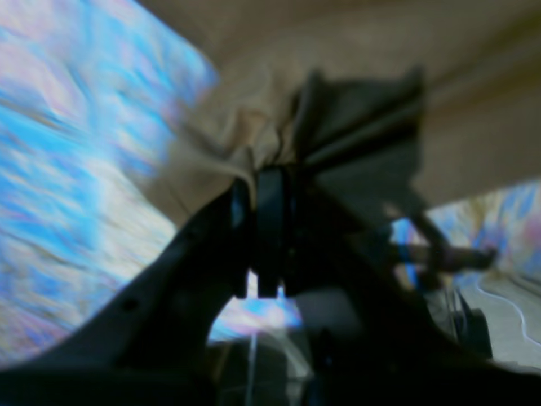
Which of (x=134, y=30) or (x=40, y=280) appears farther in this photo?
(x=40, y=280)

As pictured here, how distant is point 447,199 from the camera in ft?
0.482

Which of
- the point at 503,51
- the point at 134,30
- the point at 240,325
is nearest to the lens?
the point at 503,51

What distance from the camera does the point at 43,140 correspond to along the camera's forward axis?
0.188 m

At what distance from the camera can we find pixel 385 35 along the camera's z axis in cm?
12.4

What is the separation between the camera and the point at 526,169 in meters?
0.139

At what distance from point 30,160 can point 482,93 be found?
10.04 inches

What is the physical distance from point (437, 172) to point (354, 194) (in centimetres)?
3.8

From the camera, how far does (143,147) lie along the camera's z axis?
0.175m

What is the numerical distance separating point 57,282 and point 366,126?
259 mm

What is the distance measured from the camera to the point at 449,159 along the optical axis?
5.50 inches

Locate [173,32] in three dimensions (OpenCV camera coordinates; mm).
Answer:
(-46, -80, 144)

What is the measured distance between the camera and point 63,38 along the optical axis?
0.515 feet

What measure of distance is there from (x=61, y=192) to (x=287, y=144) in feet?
0.528

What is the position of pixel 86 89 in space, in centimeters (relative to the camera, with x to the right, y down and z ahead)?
(-10.1, -6.2, 16.7)

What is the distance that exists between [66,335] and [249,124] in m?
0.262

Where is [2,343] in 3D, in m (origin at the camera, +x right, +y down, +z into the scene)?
(-0.270, 0.142, 0.299)

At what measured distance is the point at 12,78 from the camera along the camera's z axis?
174mm

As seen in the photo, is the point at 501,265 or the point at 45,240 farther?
the point at 45,240

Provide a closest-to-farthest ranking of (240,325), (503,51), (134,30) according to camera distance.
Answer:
(503,51) → (134,30) → (240,325)

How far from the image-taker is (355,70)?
130 mm

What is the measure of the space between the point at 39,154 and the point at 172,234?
0.099 meters

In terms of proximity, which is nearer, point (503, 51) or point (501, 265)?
point (503, 51)
